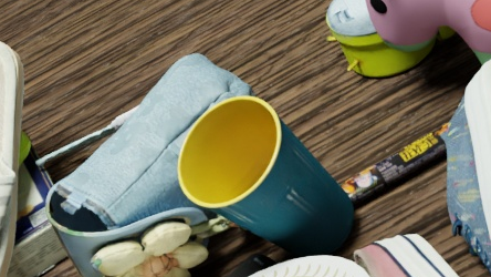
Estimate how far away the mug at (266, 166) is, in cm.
68.5
